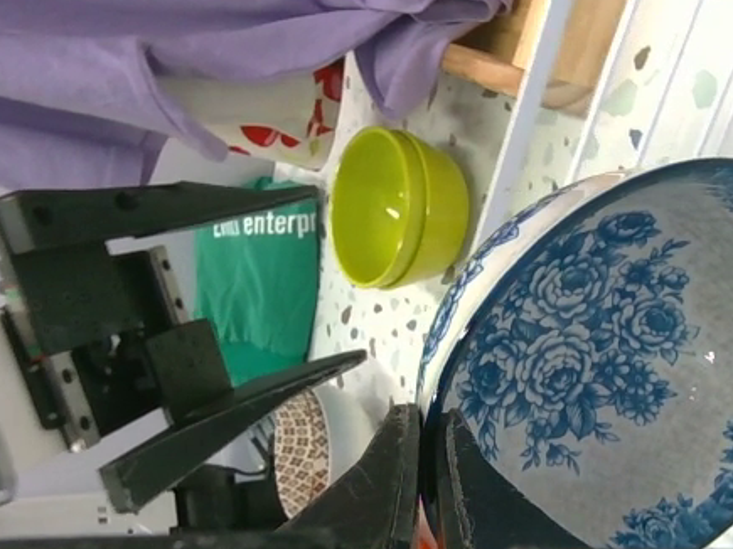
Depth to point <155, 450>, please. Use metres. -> 0.268m.
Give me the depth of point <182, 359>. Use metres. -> 0.320m.
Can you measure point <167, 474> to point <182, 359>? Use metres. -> 0.065m.
